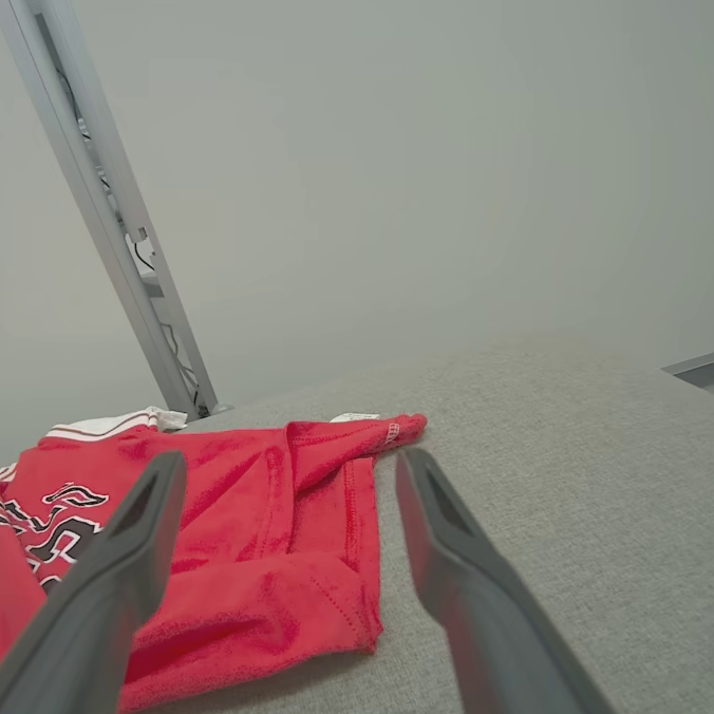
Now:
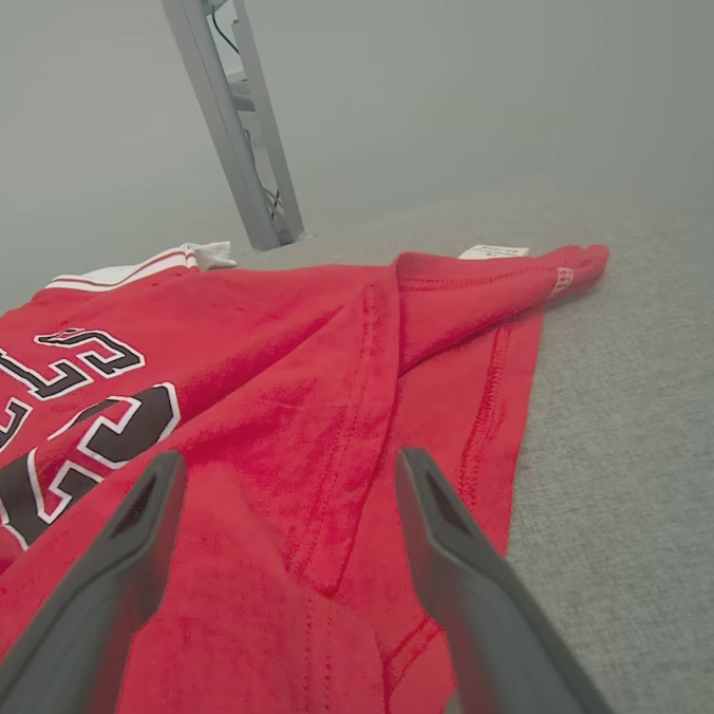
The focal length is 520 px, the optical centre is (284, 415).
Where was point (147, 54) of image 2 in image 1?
[82, 276]
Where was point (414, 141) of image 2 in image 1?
[301, 334]
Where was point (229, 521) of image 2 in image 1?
hidden
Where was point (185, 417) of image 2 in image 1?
hidden
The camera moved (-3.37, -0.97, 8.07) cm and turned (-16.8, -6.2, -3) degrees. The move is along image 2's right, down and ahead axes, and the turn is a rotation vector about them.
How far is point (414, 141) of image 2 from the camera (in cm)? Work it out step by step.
In image 1: (301, 334)
Lens distortion: small
Without the rotation = (301, 334) rotated by (16.8, 6.2, 3) degrees = (372, 166)
Disparity in x = 372 - 414 = -42 px
Pixels from centre = 372 - 284 = 88 px
Depth = (focal length * move right - pixels from centre * move ahead) / disparity = (520 * (-3.37) - 88 * 8.07) / (-42) = (-1752.4 - 710.16) / (-42) = -2462.56 / (-42) = 58.6 cm
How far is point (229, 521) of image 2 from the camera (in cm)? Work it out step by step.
In image 1: hidden, so can't triangulate
Estimated depth ≈ 17.0 cm
